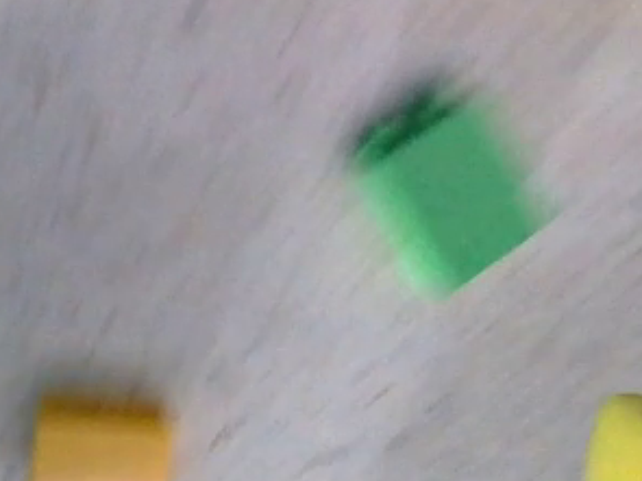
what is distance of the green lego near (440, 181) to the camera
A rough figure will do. 20 cm
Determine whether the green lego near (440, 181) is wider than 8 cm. no
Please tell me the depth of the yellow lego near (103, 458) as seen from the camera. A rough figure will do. 19 cm
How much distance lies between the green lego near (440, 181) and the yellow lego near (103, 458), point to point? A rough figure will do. 10 cm
